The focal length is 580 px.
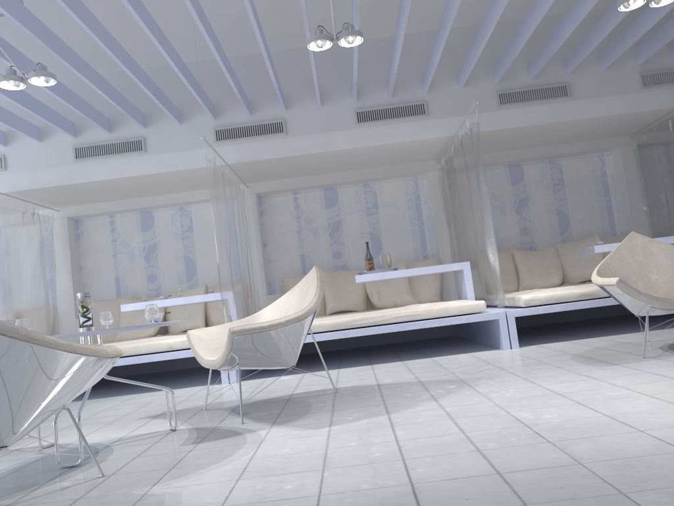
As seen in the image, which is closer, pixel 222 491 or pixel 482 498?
pixel 482 498

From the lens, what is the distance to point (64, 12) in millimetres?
4659

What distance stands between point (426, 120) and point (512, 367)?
295 cm

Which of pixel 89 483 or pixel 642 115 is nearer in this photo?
pixel 89 483

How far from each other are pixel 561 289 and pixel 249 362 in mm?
2881

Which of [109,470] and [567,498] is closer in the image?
[567,498]

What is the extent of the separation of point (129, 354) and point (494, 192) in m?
4.42

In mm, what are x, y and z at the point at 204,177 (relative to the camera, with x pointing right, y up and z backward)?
(-1400, 795, -6160)

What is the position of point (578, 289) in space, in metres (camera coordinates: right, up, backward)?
(1.89, -0.29, -4.56)

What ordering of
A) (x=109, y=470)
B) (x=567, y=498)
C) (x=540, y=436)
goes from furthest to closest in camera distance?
(x=109, y=470)
(x=540, y=436)
(x=567, y=498)

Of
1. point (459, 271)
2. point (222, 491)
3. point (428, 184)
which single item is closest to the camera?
point (222, 491)

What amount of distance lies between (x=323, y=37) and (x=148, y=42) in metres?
2.27

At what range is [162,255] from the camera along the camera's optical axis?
6886 mm

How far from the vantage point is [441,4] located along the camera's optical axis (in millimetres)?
5287

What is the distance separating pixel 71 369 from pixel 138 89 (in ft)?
15.1

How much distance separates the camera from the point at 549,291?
15.5 feet

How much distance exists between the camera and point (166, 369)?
21.6 feet

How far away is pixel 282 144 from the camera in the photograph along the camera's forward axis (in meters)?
5.74

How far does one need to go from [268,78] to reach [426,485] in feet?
16.1

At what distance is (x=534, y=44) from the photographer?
5758 mm

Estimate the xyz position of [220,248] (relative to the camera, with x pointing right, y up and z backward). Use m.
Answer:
(-0.97, 0.04, -4.82)

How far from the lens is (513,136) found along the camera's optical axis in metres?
6.02

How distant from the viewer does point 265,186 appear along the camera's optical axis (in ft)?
22.1
